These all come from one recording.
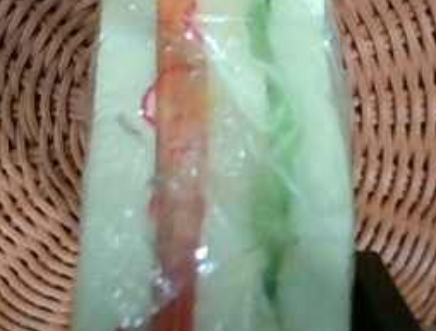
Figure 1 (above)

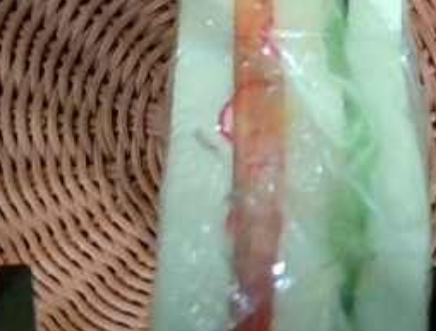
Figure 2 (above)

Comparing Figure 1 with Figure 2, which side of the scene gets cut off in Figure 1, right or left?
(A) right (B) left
B
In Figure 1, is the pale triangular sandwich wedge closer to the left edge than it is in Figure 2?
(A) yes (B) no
A
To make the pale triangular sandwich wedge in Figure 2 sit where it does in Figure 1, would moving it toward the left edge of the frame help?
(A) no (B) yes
B
